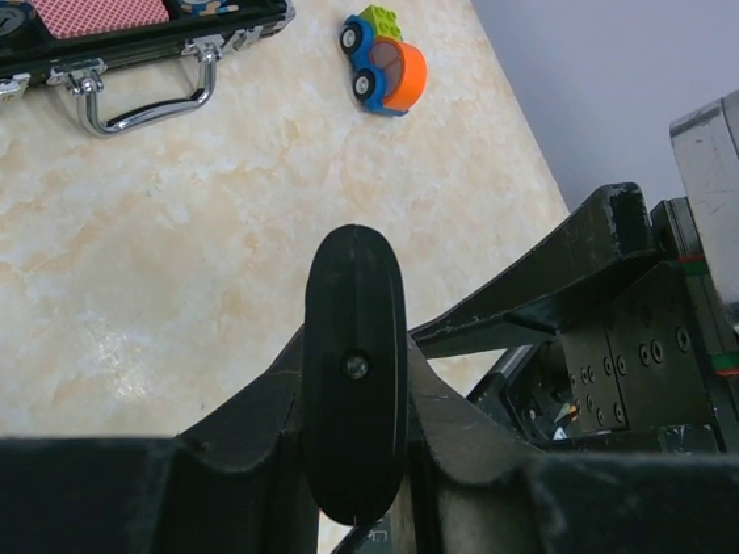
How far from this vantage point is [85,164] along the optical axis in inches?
12.97

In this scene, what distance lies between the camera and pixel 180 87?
392 mm

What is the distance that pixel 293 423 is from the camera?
0.296 feet

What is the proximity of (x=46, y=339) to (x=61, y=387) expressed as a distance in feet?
0.087

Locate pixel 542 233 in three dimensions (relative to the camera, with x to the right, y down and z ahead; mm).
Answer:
(216, -55, 717)

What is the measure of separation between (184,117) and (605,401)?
325 mm

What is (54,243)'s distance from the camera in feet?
1.001

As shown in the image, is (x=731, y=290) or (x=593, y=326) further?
(x=593, y=326)

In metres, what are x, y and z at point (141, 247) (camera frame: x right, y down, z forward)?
(-0.139, -0.018, 0.340)

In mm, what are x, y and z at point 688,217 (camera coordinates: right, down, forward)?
(84, -16, 152)

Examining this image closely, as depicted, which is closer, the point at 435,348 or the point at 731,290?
the point at 731,290

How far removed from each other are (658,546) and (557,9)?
857 millimetres

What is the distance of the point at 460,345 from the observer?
21.3cm

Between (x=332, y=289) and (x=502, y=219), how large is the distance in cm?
59.3

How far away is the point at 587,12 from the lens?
2.450 ft

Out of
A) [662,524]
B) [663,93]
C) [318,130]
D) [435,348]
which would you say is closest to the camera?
[662,524]

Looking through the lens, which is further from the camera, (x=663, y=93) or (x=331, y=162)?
(x=663, y=93)

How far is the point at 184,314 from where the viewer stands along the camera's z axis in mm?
349

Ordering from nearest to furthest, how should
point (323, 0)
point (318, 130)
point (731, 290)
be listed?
point (731, 290)
point (318, 130)
point (323, 0)

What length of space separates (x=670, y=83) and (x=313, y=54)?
1.610 feet

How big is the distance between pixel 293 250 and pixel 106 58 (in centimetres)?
17.7

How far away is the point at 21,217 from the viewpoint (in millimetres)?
297

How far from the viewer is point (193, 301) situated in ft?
1.167
